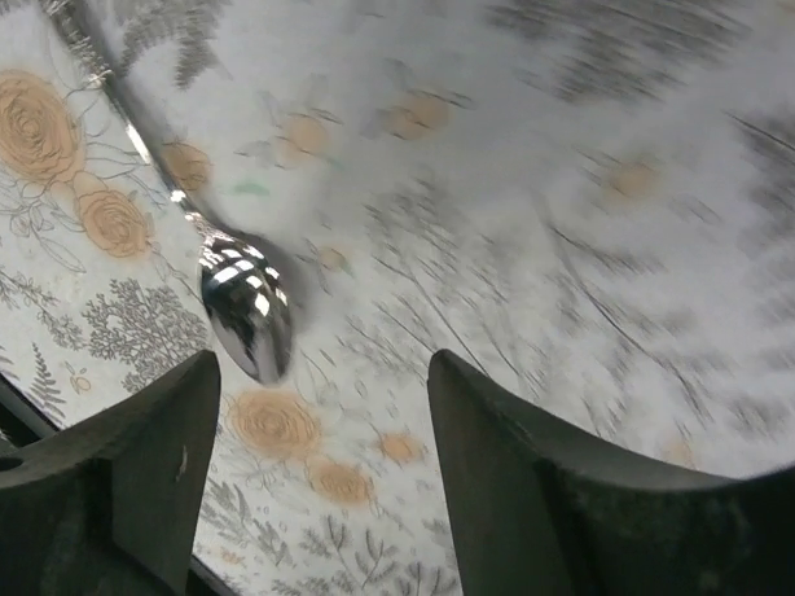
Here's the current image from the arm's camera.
Depth-wise, along the approach, the slim shiny utensil lies in front of the fingers by 38 mm.
Taken left-right from the claw, the slim shiny utensil is located 27 mm to the left.
